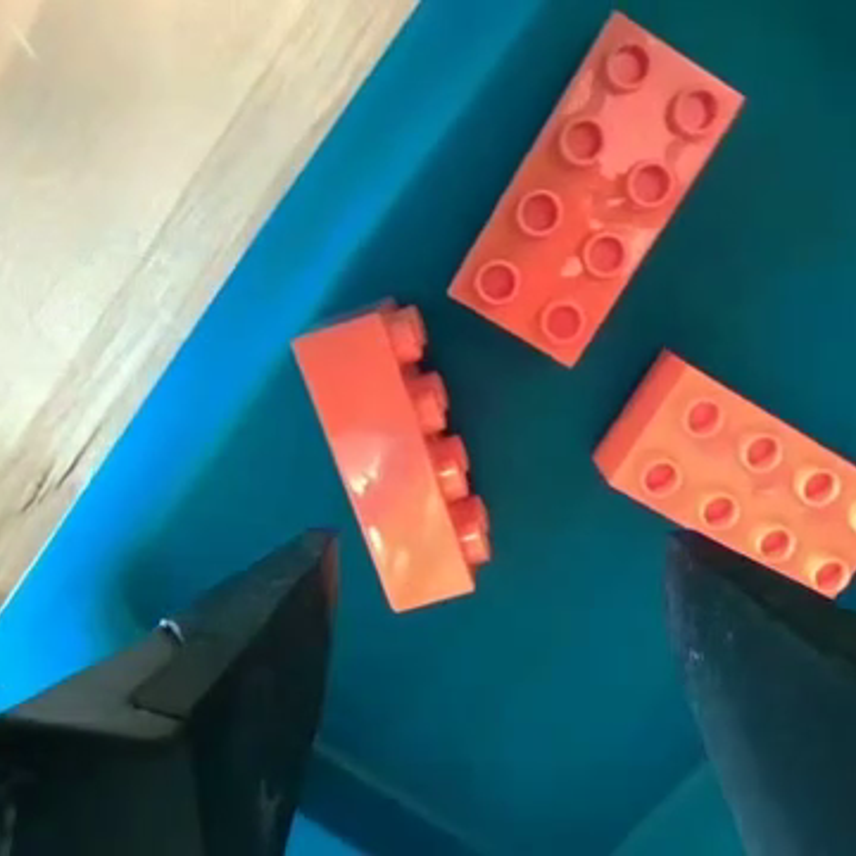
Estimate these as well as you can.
**To keep the long orange block located at (645, 110) in view, which half of the photo should you cover, the right or left?
[A] left
[B] right**
A

**A curtain drawn sideways across the camera's view hides the smaller orange block located at (381, 400) sooner than the long orange block located at (645, 110). Was it drawn from the left or right?
[A] right
[B] left**
B

